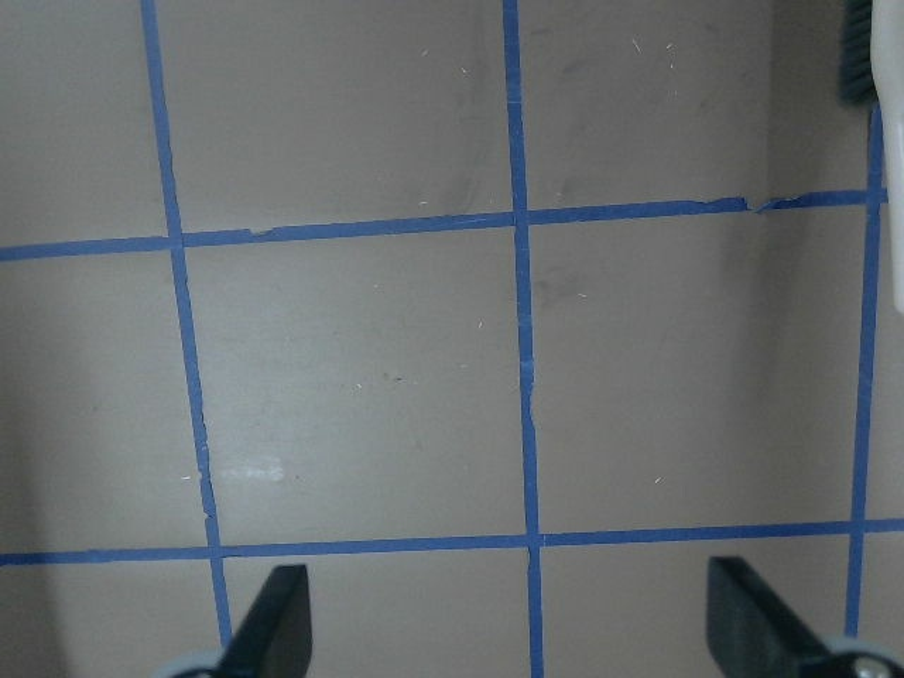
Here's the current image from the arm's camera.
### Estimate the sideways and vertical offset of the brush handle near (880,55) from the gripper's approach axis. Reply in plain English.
To center the brush handle near (880,55) on the tool axis, the gripper moves 23.5 cm right and 20.1 cm up.

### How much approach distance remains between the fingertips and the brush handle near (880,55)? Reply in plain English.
The axial distance from the jaws to the brush handle near (880,55) is 24.4 cm.

